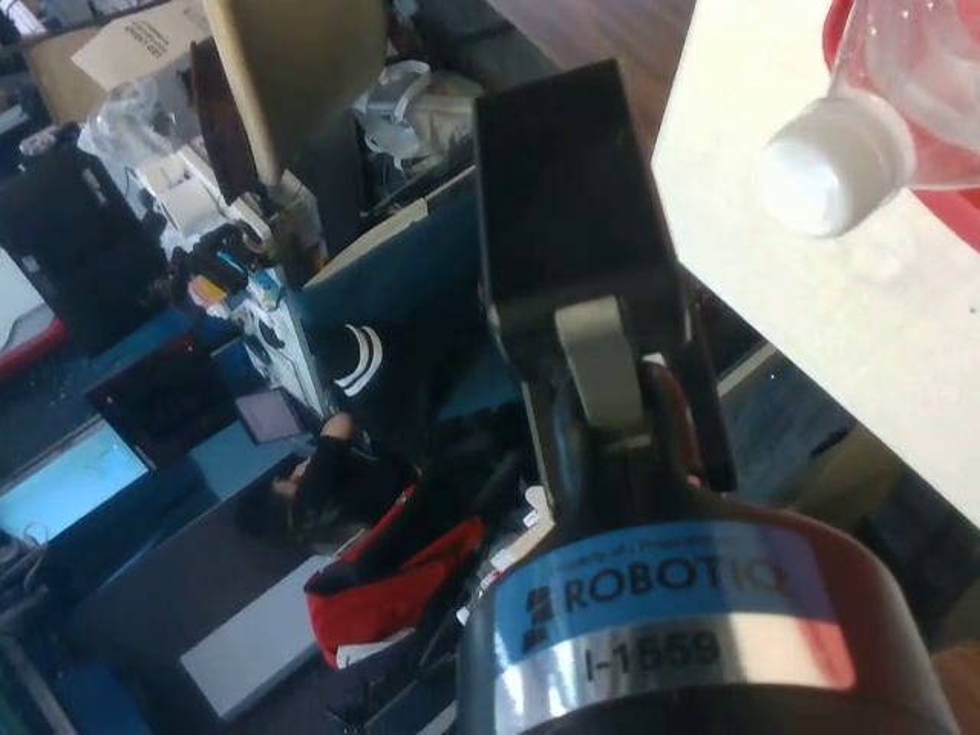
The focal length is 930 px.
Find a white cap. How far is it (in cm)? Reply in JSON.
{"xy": [835, 164], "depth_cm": 23.9}
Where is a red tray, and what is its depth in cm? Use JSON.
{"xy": [957, 207], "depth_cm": 46.1}
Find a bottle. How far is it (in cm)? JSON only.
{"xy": [893, 126], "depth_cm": 24.5}
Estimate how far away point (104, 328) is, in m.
2.786
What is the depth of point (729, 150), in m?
0.615
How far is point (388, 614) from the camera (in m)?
2.602
